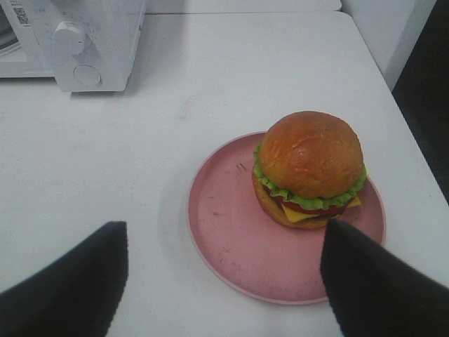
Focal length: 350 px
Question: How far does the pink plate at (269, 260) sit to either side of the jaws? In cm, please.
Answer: 5.0 centimeters to the right to line up with the pink plate.

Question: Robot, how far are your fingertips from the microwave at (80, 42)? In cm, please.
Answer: approx 39.7 centimeters

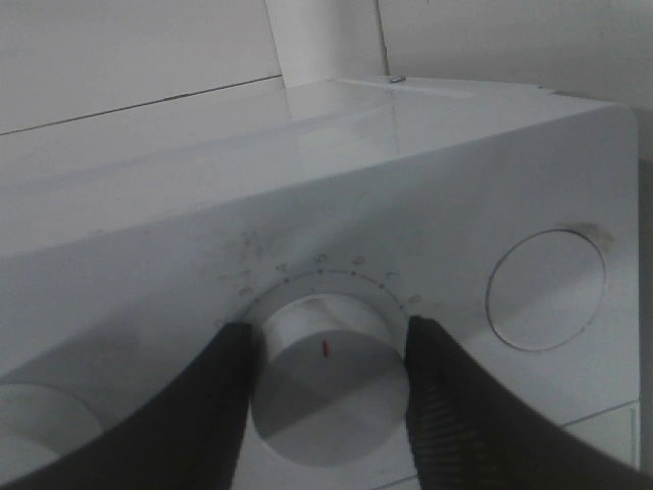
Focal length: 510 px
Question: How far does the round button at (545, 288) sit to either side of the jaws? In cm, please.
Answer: 5.9 centimeters to the right to line up with the round button at (545, 288).

